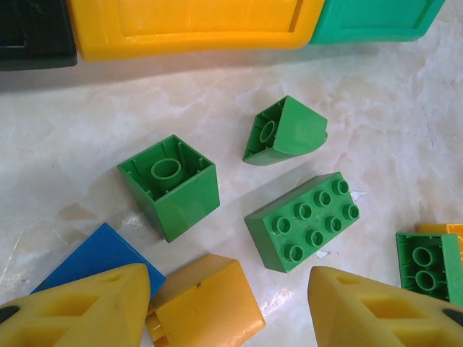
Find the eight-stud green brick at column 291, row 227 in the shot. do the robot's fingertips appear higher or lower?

lower

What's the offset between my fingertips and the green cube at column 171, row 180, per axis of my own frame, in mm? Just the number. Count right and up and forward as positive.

[-25, 17, 39]

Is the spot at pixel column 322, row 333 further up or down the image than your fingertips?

down

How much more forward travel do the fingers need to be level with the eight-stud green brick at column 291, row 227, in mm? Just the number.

54

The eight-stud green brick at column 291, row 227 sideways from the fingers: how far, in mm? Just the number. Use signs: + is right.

33

